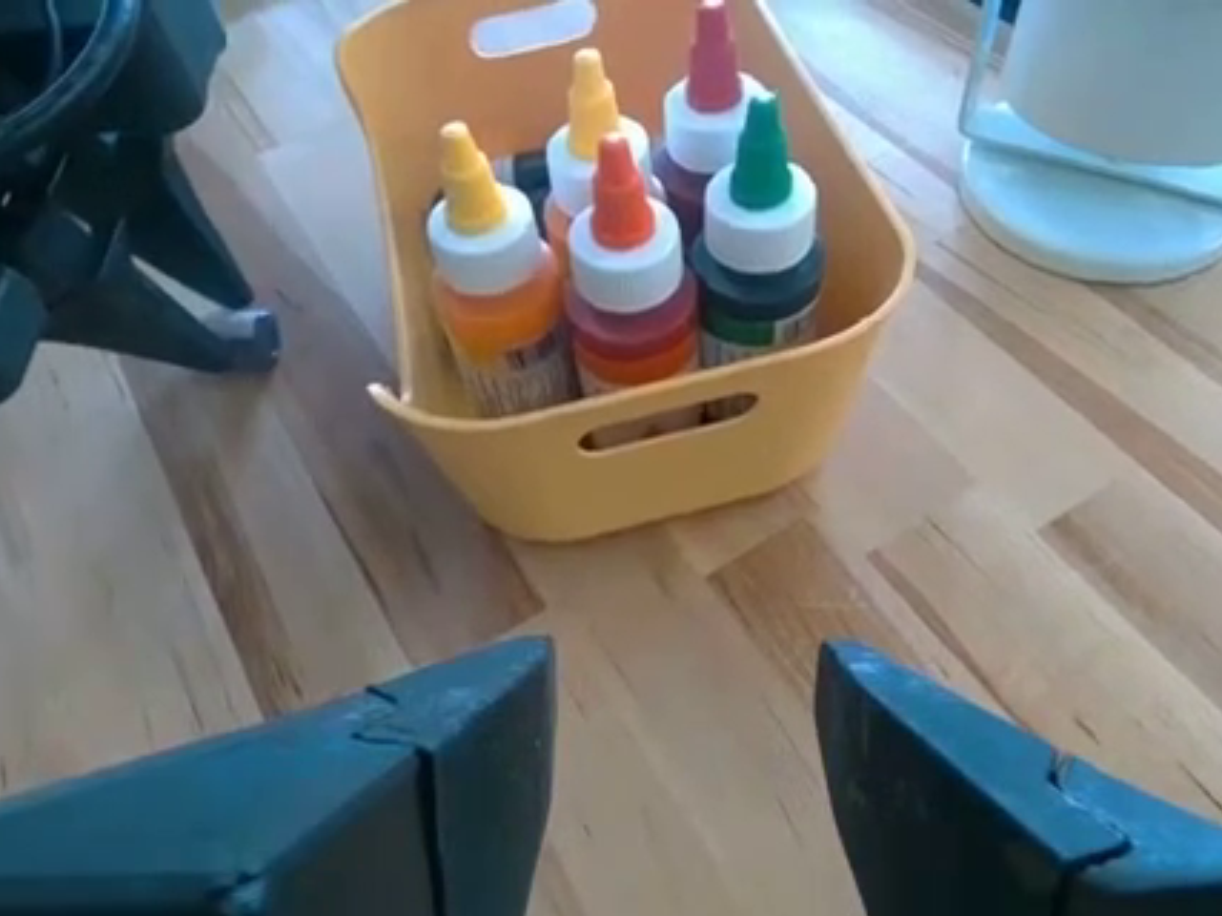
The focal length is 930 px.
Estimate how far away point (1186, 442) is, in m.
0.291
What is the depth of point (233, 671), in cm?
28.3
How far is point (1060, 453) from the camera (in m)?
0.294
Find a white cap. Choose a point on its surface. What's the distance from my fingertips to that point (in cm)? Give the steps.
Where the fingertips would meet: pixel (699, 682), depth ≈ 10.9 cm
White cap: pixel (759, 241), depth ≈ 22.5 cm
Forward = object depth − fingertip depth = 22.5 − 10.9 = 11.6 cm
Right of the fingertips ≈ 2.6 cm
Down from the fingertips ≈ -8.7 cm
Total distance = √(forward² + right² + down²) = √(11.6² + 2.6² + (-8.7)²) = 14.7 cm
